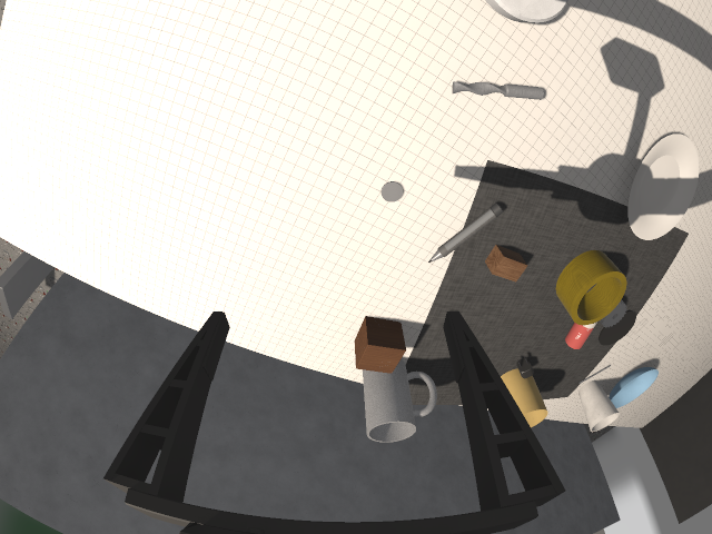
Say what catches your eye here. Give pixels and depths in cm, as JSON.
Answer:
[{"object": "mug", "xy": [393, 403], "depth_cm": 40.8}, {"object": "marker", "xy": [467, 231], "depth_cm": 34.2}, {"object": "block", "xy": [505, 263], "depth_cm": 35.2}, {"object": "plate", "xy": [663, 187], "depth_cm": 31.4}, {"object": "cube", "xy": [379, 345], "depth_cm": 38.9}, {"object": "coin", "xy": [392, 191], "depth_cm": 32.3}]

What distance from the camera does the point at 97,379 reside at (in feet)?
1.610

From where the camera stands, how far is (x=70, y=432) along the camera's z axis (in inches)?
15.33

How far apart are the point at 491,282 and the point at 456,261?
0.202ft

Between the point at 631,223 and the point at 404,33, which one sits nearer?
the point at 404,33

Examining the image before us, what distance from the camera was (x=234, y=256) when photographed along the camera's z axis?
36.2 cm

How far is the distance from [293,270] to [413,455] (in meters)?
0.619

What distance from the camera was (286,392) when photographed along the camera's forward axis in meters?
0.715

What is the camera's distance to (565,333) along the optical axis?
1.557 ft

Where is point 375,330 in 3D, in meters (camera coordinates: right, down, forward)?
(0.024, 0.078, 0.406)

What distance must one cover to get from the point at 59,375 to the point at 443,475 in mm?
888

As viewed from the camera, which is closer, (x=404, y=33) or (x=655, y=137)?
(x=404, y=33)

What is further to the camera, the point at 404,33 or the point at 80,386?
the point at 80,386

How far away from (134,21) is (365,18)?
211mm

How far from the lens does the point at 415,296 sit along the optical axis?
1.337 ft

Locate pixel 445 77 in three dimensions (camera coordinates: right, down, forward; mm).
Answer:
(79, -167, 258)

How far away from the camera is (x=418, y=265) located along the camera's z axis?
0.380 meters

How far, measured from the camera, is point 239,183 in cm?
31.1
